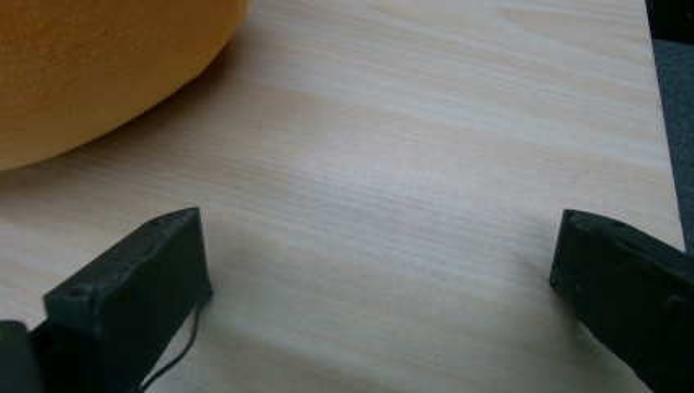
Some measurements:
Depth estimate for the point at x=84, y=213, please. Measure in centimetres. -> In camera coordinates, the point at x=84, y=213 has a depth of 10.7 cm.
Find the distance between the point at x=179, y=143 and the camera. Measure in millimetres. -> Along the camera's viewing axis, the point at x=179, y=143 is 119 mm out.
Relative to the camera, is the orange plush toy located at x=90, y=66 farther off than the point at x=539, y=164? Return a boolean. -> false
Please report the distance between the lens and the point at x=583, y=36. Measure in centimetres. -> From where the picture was taken, the point at x=583, y=36 is about 14.2 cm away.
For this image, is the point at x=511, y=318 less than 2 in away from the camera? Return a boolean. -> false
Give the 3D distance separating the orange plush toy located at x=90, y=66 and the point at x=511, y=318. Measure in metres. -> The distance separating the orange plush toy located at x=90, y=66 and the point at x=511, y=318 is roughly 0.123 m.
